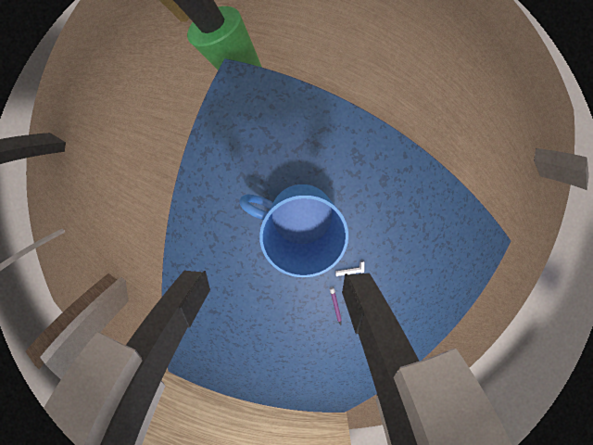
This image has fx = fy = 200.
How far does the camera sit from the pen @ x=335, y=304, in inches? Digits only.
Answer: 12.7
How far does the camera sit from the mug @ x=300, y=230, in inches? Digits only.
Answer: 11.2
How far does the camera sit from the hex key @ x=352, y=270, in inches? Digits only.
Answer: 11.9
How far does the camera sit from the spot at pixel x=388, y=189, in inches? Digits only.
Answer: 10.5
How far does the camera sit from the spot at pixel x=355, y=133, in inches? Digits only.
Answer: 9.6
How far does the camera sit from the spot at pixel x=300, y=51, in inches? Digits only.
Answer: 29.6
